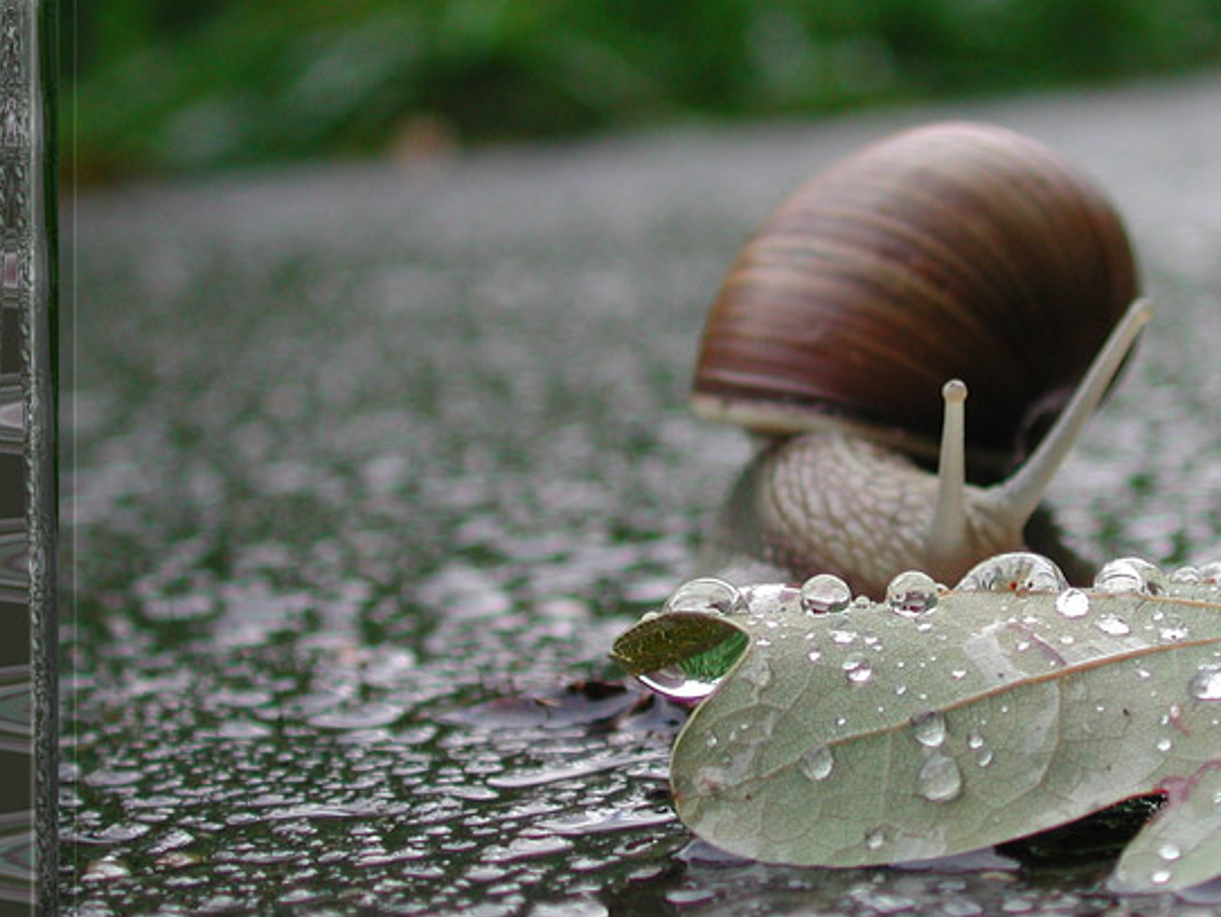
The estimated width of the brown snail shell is 3.8 cm.
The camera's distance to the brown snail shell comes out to 25.5 cm.
